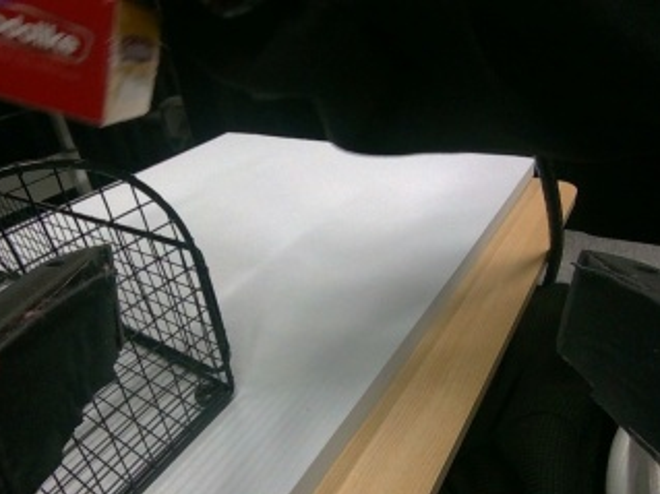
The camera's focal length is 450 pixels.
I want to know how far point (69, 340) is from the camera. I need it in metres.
about 0.071 metres
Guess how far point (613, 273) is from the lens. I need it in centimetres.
about 8.0 centimetres
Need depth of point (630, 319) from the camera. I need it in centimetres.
about 7.5 centimetres
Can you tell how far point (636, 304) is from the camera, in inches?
about 2.9 inches
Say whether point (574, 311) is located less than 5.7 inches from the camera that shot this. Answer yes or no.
yes
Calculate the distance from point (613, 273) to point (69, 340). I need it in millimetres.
about 92 millimetres
